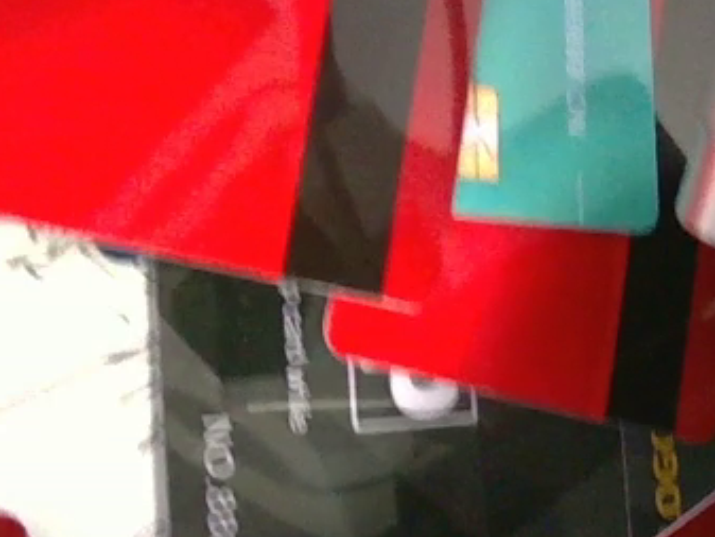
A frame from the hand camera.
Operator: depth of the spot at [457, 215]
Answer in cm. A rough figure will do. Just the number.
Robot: 11
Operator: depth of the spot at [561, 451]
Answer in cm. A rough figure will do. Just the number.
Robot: 11
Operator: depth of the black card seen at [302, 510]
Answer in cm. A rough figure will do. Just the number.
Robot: 10
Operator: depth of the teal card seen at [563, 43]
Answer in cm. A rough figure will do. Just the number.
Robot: 11
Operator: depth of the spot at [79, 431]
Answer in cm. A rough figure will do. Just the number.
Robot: 9
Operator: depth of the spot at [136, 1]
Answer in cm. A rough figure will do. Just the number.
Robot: 10
